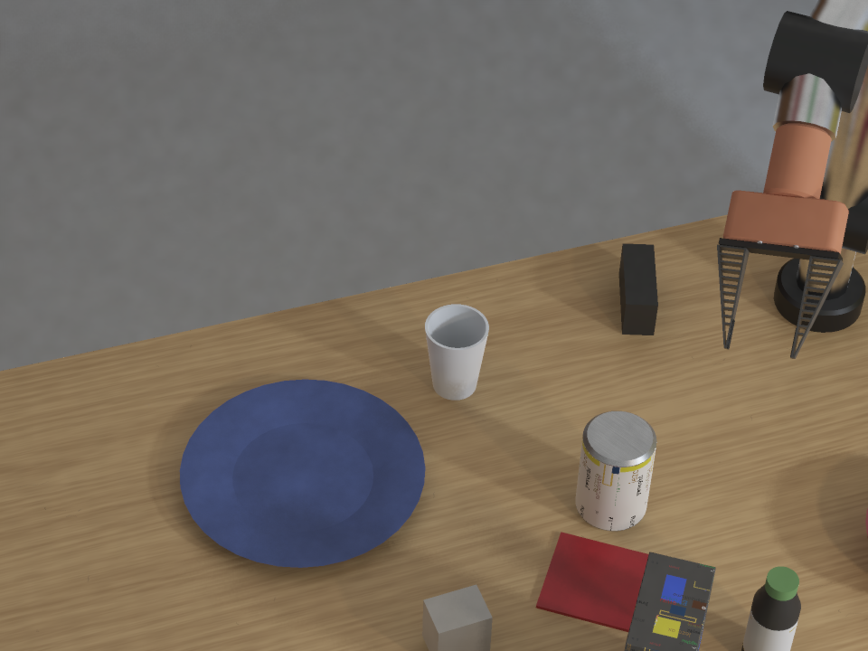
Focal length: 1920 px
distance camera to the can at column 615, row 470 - 1.90 m
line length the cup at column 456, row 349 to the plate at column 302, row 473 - 0.21 m
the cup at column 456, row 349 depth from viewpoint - 2.03 m
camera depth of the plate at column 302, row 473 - 2.01 m
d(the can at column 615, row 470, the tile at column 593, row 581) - 0.12 m
